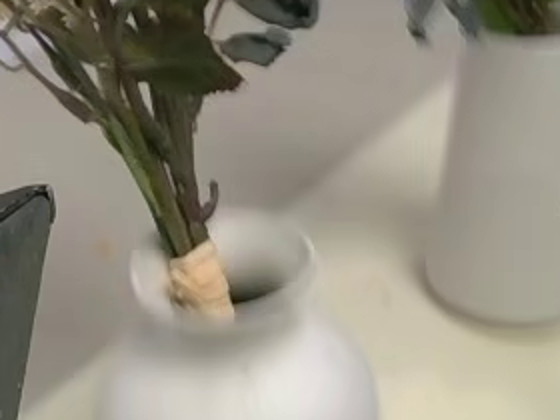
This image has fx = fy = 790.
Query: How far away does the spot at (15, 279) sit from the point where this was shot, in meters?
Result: 0.090 meters
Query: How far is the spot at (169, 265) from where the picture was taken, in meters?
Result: 0.204 meters
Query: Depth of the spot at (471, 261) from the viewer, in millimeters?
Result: 379 millimeters
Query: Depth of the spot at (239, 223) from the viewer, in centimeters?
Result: 21.6 centimeters
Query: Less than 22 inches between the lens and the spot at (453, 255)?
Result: Yes
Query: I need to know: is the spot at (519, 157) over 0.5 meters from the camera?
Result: No
